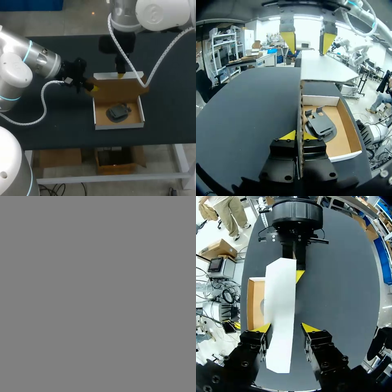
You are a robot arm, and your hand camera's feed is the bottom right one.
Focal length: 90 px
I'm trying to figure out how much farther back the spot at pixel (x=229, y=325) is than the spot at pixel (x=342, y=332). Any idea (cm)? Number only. 63.8
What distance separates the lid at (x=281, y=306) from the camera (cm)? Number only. 11.0
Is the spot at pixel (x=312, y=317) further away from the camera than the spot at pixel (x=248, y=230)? No
